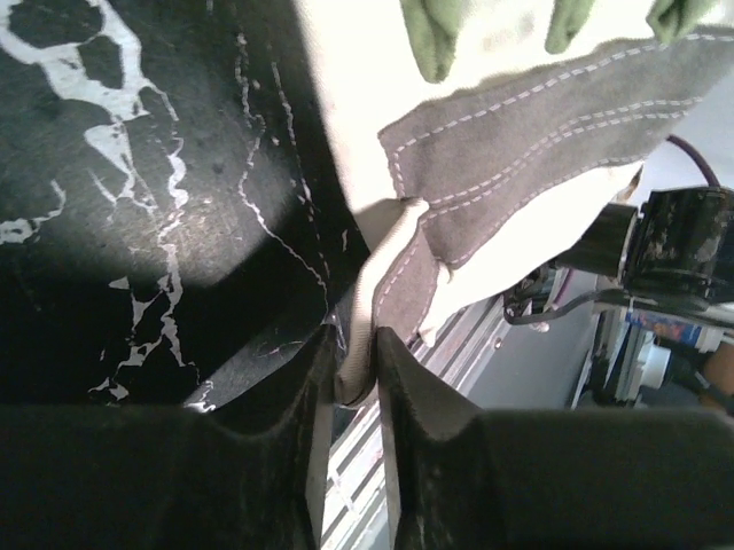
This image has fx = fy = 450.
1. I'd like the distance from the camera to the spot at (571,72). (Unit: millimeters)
146 mm.
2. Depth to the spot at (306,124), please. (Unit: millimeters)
148 mm.
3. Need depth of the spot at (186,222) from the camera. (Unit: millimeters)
122 mm.
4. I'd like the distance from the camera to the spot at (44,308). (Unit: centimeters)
9.9 cm.
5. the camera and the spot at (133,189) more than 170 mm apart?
No.
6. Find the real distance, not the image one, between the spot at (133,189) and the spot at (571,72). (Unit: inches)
5.4 in.
